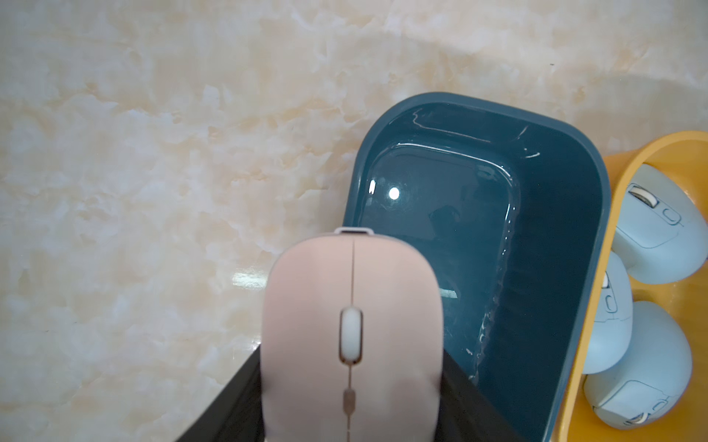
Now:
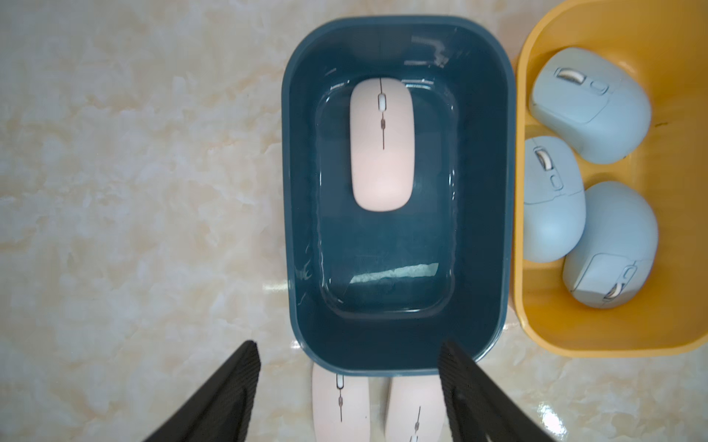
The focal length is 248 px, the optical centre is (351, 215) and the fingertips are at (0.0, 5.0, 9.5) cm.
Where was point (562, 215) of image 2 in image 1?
[609, 337]
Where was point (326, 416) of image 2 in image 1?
out of view
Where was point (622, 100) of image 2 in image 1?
[690, 234]
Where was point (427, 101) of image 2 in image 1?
[490, 183]
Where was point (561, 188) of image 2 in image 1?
[615, 311]
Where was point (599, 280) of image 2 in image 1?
[626, 405]
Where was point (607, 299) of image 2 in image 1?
[628, 423]
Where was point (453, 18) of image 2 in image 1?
[564, 124]
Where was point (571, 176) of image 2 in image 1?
[625, 300]
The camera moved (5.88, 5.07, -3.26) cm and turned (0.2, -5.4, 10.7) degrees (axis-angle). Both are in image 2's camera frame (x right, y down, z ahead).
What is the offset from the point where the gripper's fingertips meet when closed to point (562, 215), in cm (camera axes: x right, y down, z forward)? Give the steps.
Match in image 1: (609, 337)
Lens distortion: small
Without the rotation = (609, 337) rotated by (-0.2, 5.4, -10.7) degrees = (685, 294)
Shift in x = 685 - 562 = 123 px
Pixels from centre = 685 - 351 = 334 px
Depth = (focal length × move right - pixels from centre × move ahead) / shift = (248 × 5.88 - 334 × (-3.26)) / 123 = (1458.24 - (-1088.84)) / 123 = 2547.08 / 123 = 20.7 cm
Right of the camera = (x - centre x) × depth / focal length = (562 - 351) × 20.7 / 248 = 17.6 cm
Down from the camera = (y - centre y) × depth / focal length = (215 - 215) × 20.7 / 248 = 0.0 cm
Offset = (right, down, depth) - fingertips = (17.6, 0.0, 20.7) - (0.0, 5.0, 9.5) = (17.6, -5.0, 11.2) cm
Between the fingers? no
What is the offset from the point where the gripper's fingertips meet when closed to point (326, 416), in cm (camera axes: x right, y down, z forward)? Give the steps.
Match in image 1: out of view, so can't triangulate
Depth ≈ 23.4 cm
Right of the camera ≈ -2.3 cm
Down from the camera ≈ 17.8 cm
Offset = (right, down, depth) - fingertips = (-2.3, 17.8, 23.4) - (0.0, 5.0, 9.5) = (-2.3, 12.8, 13.9) cm
Between the fingers? no
